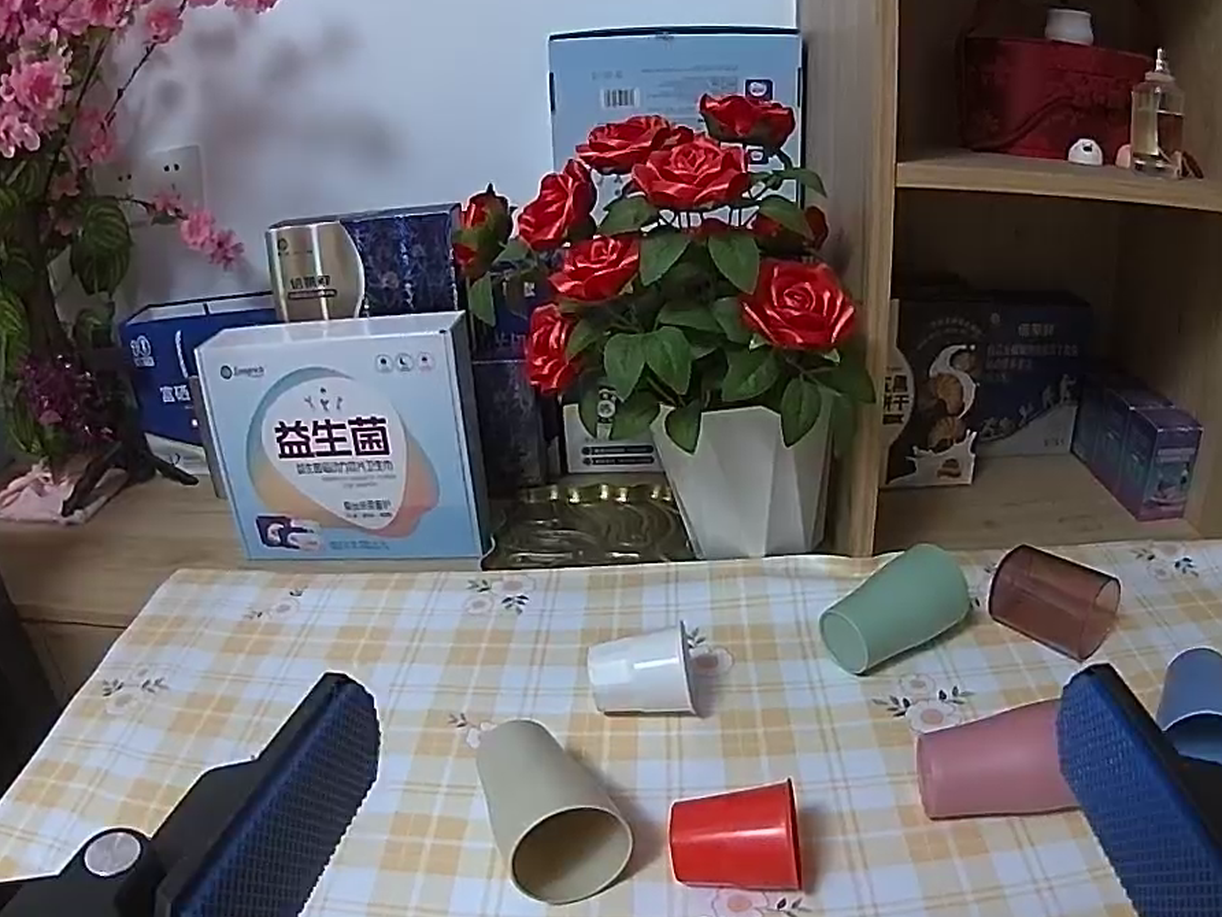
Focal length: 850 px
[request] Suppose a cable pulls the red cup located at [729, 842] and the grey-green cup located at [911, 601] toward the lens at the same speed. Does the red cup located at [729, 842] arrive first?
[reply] yes
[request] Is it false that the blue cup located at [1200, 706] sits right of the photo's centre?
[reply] no
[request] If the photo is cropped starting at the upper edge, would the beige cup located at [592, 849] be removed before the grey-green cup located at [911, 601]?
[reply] no
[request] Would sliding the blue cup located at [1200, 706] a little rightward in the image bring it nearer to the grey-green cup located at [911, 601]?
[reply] no
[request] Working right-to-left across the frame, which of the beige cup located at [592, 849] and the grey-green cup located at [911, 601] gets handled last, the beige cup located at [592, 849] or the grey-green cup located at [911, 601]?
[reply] the beige cup
